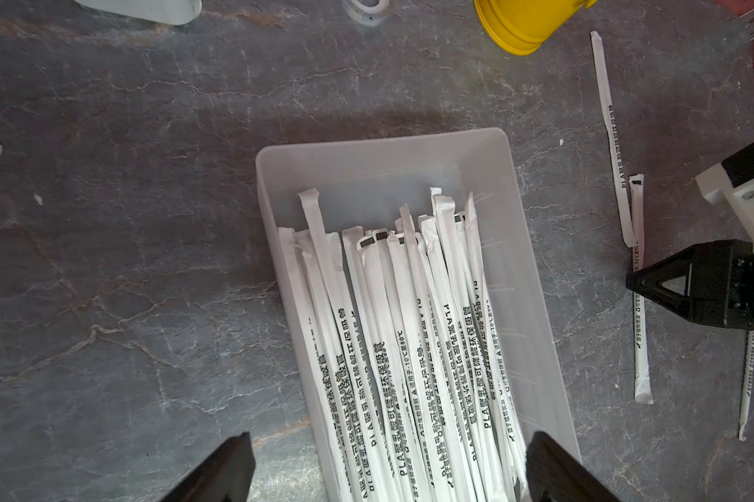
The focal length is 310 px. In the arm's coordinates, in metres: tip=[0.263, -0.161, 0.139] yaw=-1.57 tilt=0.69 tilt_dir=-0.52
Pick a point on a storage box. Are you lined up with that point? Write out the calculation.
Storage box: at (367, 176)
Spot straight below the gripper: (318, 376)
Gap right in the image ≈ 0.036 m
Gap up in the image ≈ 0.137 m
Image right, in the arm's axes = (cos(yaw), sin(yaw)) = (cos(-1.57), sin(-1.57)) = (0.001, -1.000)
Image up, in the arm's axes = (-sin(yaw), cos(yaw)) = (1.000, 0.001)
Move = gap right × image right + gap up × image up = 0.036 × (0.001, -1.000) + 0.137 × (1.000, 0.001) = (0.137, -0.036) m
Goal = tip + move = (0.263, -0.161) + (0.137, -0.036) = (0.400, -0.197) m
Distance to move = √(0.137² + (-0.036)²) = 0.142 m
Lined up (within 0.02 m)? 0.142 ≥ 0.02, so no
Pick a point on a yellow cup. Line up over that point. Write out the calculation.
Yellow cup: at (521, 23)
Spot straight below the gripper: (318, 376)
Gap right in the image ≈ 0.175 m
Gap up in the image ≈ 0.287 m
Image right, in the arm's axes = (cos(yaw), sin(yaw)) = (cos(-1.57), sin(-1.57)) = (0.001, -1.000)
Image up, in the arm's axes = (-sin(yaw), cos(yaw)) = (1.000, 0.001)
Move = gap right × image right + gap up × image up = 0.175 × (0.001, -1.000) + 0.287 × (1.000, 0.001) = (0.287, -0.175) m
Goal = tip + move = (0.263, -0.161) + (0.287, -0.175) = (0.550, -0.336) m
Distance to move = √(0.287² + (-0.175)²) = 0.336 m
Already lined up (within 0.02 m)? 0.336 ≥ 0.02, so no
